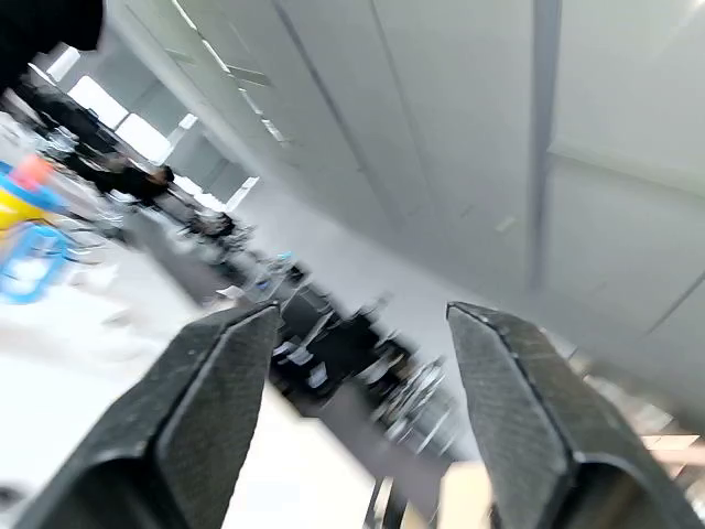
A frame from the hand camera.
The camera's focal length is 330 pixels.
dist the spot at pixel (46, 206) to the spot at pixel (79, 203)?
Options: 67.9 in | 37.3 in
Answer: 37.3 in
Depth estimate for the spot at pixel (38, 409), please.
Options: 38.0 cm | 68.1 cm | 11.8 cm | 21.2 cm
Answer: 38.0 cm
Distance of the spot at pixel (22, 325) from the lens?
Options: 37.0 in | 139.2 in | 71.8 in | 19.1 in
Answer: 19.1 in
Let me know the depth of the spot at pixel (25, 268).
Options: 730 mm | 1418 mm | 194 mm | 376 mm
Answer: 376 mm
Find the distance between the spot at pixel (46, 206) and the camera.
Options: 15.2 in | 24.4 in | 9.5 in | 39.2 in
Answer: 15.2 in
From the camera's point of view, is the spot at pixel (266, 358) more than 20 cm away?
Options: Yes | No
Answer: No
